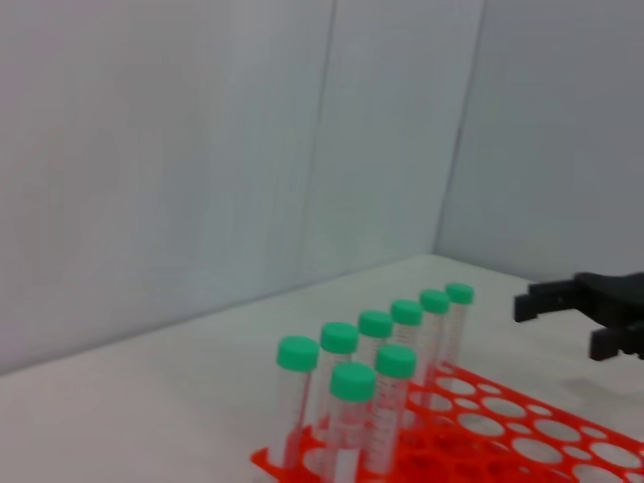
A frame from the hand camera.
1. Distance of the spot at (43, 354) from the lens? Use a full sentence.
By my estimate, the spot at (43, 354) is 495 mm from the camera.
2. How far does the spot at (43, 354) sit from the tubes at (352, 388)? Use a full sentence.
distance from the tubes at (352, 388) to the spot at (43, 354) is roughly 323 mm
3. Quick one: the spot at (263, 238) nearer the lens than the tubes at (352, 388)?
no
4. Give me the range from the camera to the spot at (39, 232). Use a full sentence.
The depth of the spot at (39, 232) is 463 mm.
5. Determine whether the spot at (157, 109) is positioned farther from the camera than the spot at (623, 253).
no
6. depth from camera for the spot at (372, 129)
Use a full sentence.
Seen from the camera, the spot at (372, 129) lies at a depth of 774 mm.
